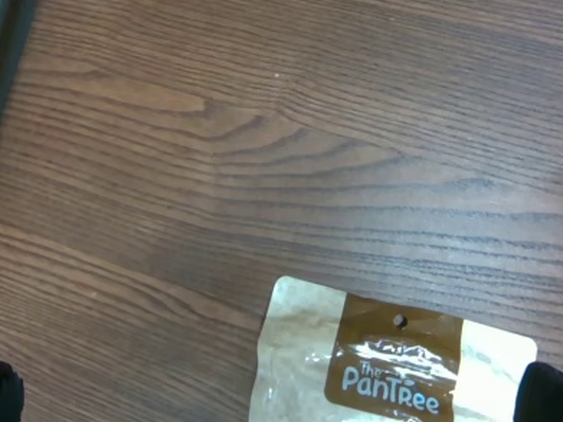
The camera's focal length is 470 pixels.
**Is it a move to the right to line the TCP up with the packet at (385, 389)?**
Yes

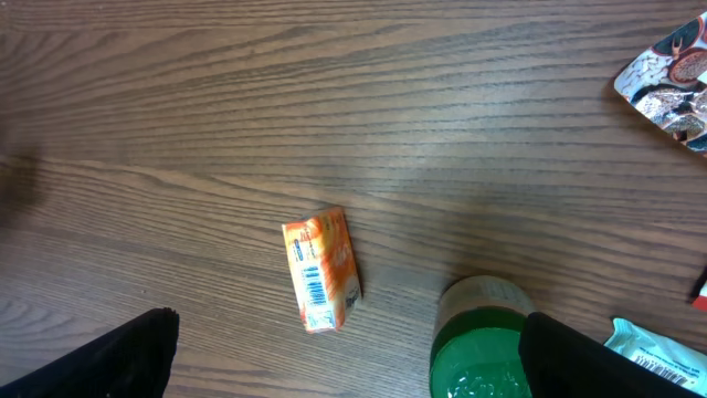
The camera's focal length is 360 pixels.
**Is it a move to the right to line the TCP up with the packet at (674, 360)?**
Yes

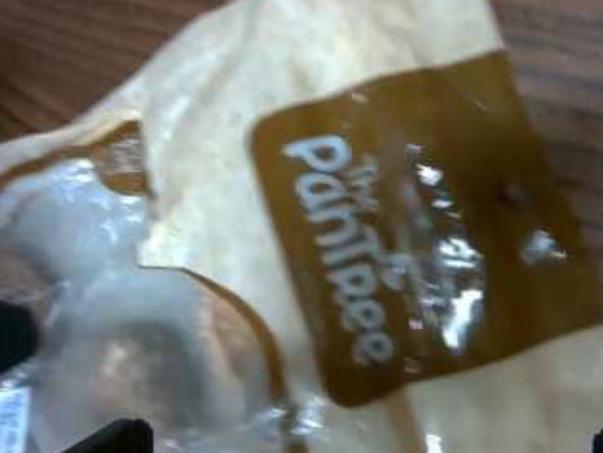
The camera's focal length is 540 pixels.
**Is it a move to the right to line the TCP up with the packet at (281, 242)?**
No

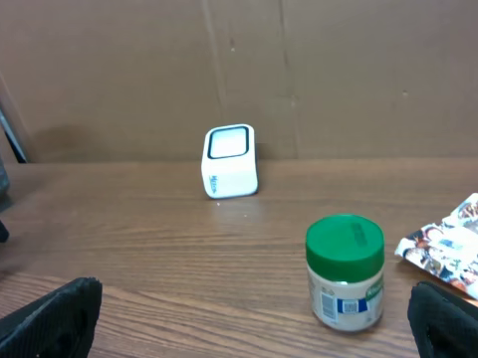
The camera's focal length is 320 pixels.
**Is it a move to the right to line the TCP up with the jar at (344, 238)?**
Yes

